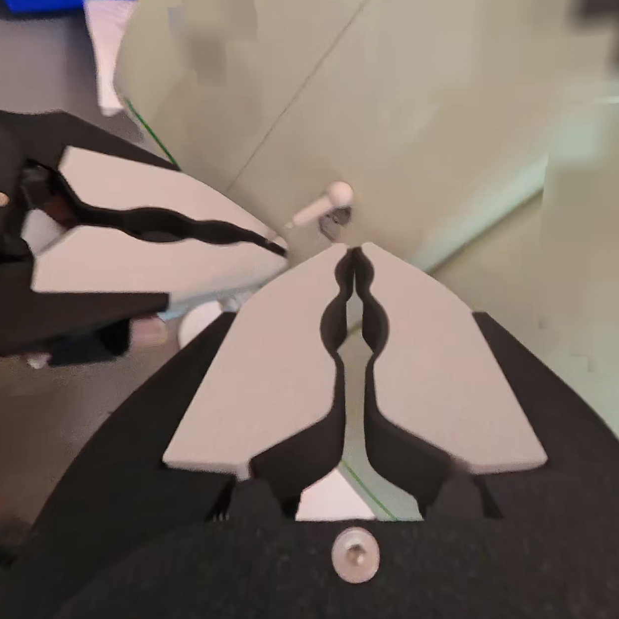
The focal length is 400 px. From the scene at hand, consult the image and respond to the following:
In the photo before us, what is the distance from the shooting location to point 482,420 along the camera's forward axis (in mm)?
69

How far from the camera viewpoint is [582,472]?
6.0 cm

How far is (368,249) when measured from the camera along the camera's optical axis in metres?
0.119

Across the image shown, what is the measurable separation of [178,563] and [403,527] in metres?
0.028

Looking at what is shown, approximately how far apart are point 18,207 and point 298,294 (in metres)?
0.115

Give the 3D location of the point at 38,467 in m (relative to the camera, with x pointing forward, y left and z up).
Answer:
(0.326, 0.189, -0.110)

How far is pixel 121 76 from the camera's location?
0.765 ft

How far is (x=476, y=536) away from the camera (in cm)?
5.2

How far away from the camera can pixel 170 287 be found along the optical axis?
15.6 cm

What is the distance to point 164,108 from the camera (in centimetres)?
21.5

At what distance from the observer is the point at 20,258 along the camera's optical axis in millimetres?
147

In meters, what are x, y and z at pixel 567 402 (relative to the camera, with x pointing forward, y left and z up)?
(0.070, -0.048, -0.017)

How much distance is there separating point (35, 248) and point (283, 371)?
360 mm

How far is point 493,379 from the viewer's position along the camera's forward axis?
0.249 ft

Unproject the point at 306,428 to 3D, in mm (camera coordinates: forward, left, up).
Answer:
(71, 0, -20)

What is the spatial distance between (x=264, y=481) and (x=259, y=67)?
16.4cm

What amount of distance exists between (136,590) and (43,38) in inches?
21.03
